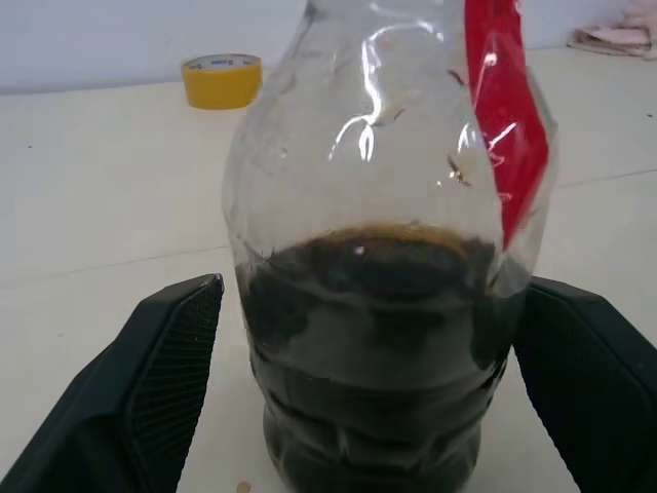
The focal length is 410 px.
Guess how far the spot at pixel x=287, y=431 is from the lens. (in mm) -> approx. 90mm
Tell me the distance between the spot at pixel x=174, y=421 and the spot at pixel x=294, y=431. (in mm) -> approx. 27mm
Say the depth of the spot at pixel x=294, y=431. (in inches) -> approx. 3.4in
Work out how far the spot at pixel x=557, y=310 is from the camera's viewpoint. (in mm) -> approx. 76mm
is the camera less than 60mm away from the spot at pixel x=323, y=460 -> no
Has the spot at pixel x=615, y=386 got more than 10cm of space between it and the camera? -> no
